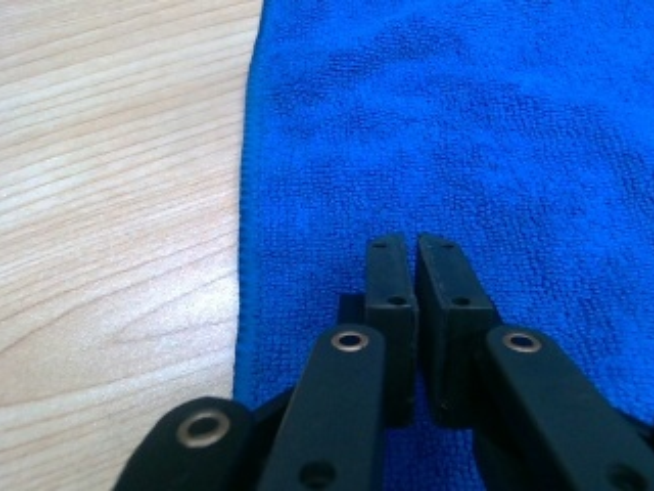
Query: Which of the spot at <111, 224> and the spot at <229, 434> is at the front, depth-wise? Answer in JSON.
Result: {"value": "spot at <229, 434>"}
Query: Estimate, in the real 3D scene, the distance from the cloth located at <546, 154> to the spot at <117, 37>. Give it in metres. Answer in JSON.
Result: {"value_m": 0.162}
Query: Not the pixel distance, the real one: how far is the spot at <229, 434> from the spot at <111, 224>? Give it in metres. Answer in JSON.
Result: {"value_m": 0.099}
Query: the cloth located at <546, 154> further than 0.27 m from cam
Answer in JSON.
Result: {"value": false}
Query: What's the z-distance of the spot at <189, 84> from the camera? Give it in metres. Answer in JSON.
Result: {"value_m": 0.162}
Query: Pick the nearer of the spot at <387, 297> and the spot at <495, 264>. Answer in JSON.
Result: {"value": "spot at <387, 297>"}
Query: What's the 3D distance the spot at <495, 264> to the spot at <189, 84>? Give it in metres. Answer in JSON.
Result: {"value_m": 0.123}
